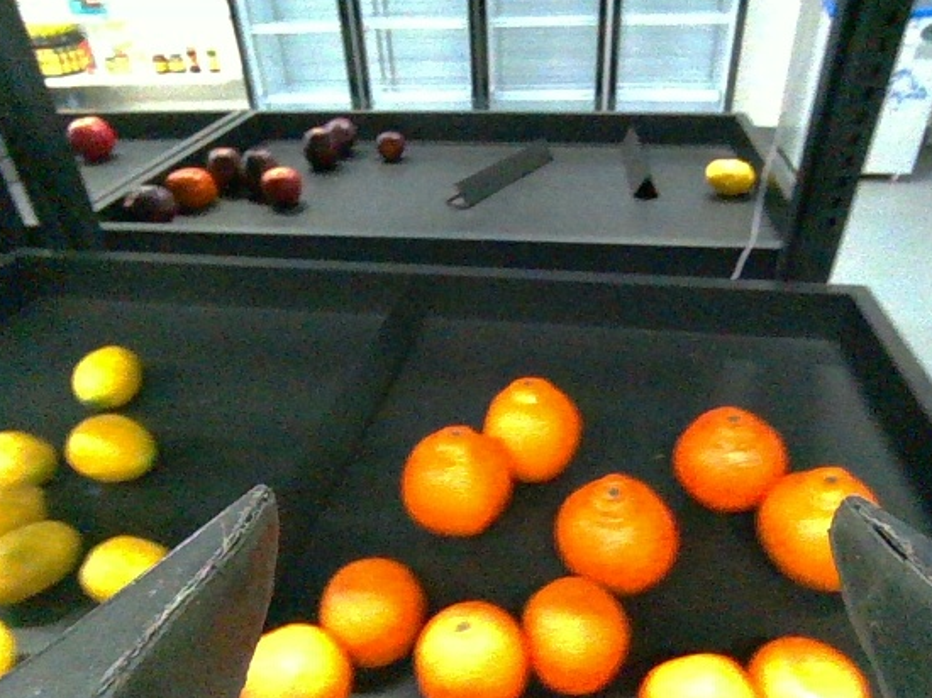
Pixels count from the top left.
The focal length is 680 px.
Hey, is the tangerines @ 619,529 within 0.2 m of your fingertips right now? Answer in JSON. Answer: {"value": false}
